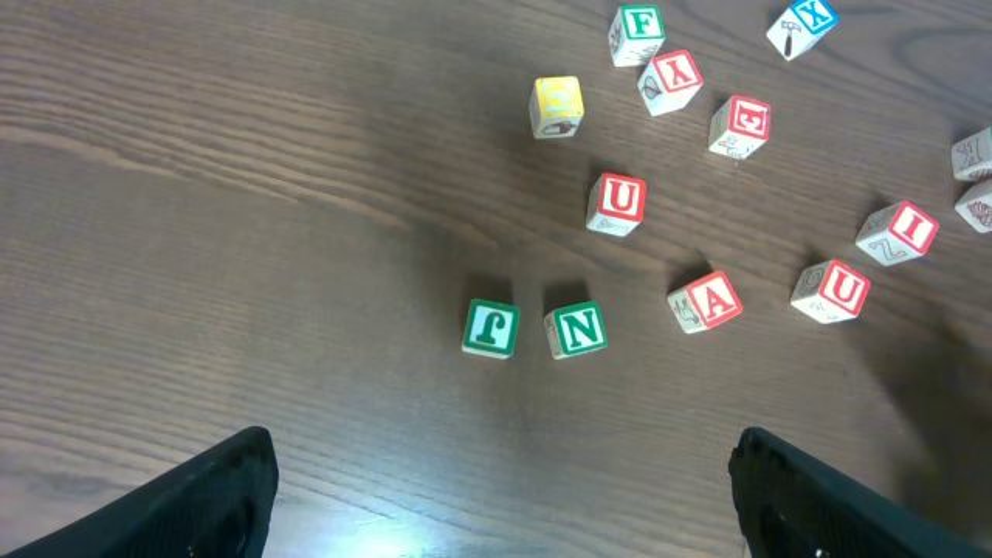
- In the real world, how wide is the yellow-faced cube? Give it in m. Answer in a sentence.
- The yellow-faced cube is approximately 0.037 m in width.
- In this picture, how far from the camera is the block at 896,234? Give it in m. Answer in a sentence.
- Along the camera's viewing axis, the block at 896,234 is 0.345 m out.
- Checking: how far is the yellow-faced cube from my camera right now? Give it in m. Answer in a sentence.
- The yellow-faced cube sits 0.346 m from the camera.
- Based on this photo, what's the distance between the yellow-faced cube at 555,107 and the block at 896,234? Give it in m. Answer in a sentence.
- The straight-line distance between the yellow-faced cube at 555,107 and the block at 896,234 is 0.252 m.
